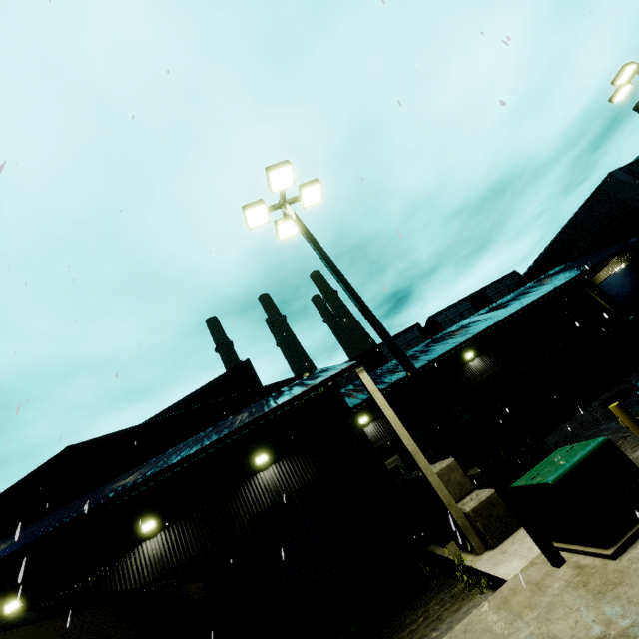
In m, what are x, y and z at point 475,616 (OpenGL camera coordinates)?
(2.51, -4.77, -5.13)

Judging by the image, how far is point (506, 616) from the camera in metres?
4.67

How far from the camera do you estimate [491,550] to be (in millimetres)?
7633

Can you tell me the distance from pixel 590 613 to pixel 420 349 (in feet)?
60.2

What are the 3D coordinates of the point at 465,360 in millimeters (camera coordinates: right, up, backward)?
(10623, -3009, -23203)

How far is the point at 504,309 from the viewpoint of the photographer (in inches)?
811

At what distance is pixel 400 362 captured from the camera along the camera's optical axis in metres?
6.77

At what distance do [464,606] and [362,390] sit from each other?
11291 mm

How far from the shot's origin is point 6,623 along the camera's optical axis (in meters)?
5.01

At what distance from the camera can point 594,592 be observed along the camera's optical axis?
406 cm

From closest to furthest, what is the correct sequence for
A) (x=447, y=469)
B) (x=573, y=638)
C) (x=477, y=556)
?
1. (x=573, y=638)
2. (x=477, y=556)
3. (x=447, y=469)

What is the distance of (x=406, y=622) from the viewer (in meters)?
8.33

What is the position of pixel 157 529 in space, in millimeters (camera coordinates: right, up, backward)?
(-6633, -8593, -13062)

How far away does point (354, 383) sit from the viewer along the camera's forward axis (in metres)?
21.9

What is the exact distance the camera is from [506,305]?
21.8 m

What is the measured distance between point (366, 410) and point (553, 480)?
16.9 metres

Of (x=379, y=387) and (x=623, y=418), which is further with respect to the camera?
(x=379, y=387)

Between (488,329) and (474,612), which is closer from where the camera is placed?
(474,612)

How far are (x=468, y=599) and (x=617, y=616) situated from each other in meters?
4.83

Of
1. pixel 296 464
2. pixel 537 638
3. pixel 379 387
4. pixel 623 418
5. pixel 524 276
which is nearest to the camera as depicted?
pixel 537 638

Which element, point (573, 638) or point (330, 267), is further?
point (330, 267)

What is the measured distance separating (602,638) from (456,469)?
610 centimetres

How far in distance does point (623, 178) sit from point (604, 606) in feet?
93.0
